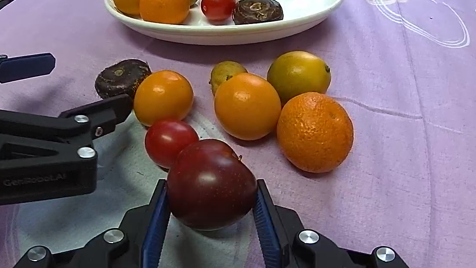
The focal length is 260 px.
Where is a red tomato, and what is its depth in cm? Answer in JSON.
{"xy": [166, 138], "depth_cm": 13.7}
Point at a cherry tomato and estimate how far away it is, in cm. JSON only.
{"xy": [219, 3], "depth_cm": 21.1}
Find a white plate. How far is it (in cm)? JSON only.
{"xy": [307, 1], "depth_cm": 25.1}
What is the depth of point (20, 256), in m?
0.12
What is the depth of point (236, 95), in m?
0.14
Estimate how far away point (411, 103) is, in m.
0.16
